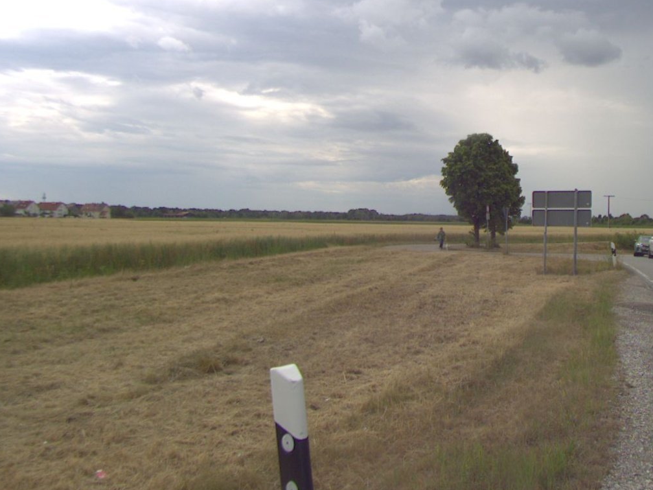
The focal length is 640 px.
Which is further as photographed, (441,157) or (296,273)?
(441,157)

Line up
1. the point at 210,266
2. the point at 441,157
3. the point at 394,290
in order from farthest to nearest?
the point at 441,157, the point at 210,266, the point at 394,290

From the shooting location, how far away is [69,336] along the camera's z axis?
9728 millimetres

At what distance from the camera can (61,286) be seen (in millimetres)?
16028

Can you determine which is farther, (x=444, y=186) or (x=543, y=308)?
(x=444, y=186)

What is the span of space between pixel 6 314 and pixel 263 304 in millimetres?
4389

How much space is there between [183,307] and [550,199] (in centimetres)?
1450

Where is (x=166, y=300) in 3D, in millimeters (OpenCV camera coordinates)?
(-3220, 1085, 13835)

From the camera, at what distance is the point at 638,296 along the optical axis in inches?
523

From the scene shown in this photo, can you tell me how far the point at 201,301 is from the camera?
13.8 metres

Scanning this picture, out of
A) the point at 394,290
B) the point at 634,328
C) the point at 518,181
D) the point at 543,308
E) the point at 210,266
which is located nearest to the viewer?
the point at 634,328

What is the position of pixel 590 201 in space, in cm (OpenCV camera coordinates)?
(931, -145, 2164)

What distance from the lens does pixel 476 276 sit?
20.7 meters

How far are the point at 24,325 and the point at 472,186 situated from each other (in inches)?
1488

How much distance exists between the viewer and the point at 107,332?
10.2 m

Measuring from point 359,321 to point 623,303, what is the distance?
18.6ft

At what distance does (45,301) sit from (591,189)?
56.2ft

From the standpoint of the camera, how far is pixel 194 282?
1696 centimetres

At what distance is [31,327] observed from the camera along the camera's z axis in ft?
34.6

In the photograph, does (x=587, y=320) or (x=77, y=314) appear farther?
(x=77, y=314)

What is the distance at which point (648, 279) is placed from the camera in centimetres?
1785

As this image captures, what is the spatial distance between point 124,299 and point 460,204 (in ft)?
120

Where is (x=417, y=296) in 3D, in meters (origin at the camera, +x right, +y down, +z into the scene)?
(2.06, 1.11, 14.27)
